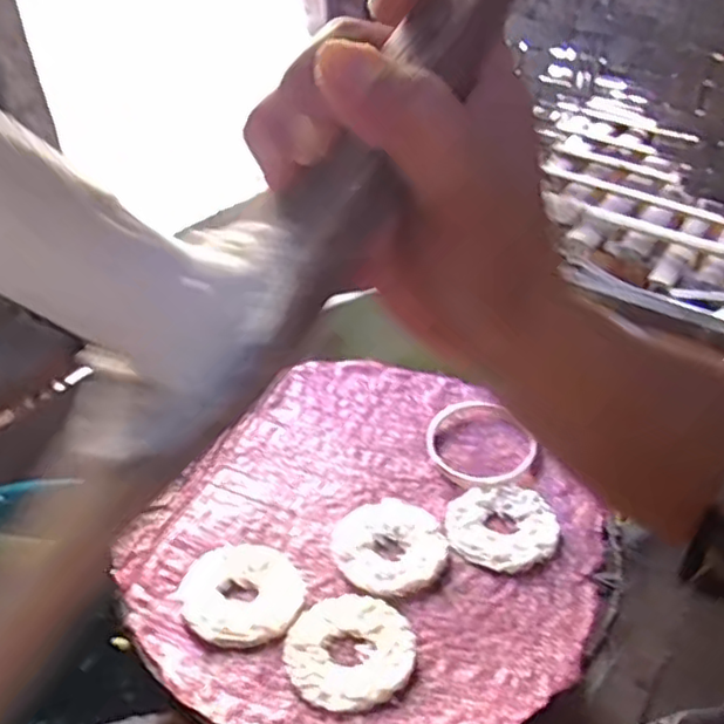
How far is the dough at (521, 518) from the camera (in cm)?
56.6
